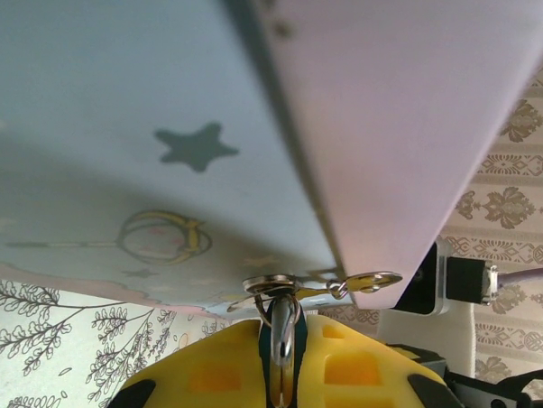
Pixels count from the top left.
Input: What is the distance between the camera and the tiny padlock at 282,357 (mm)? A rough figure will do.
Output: Close to 70mm.
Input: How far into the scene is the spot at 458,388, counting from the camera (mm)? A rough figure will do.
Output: Close to 159mm.
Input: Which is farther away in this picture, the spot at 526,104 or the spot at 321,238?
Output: That would be the spot at 526,104.
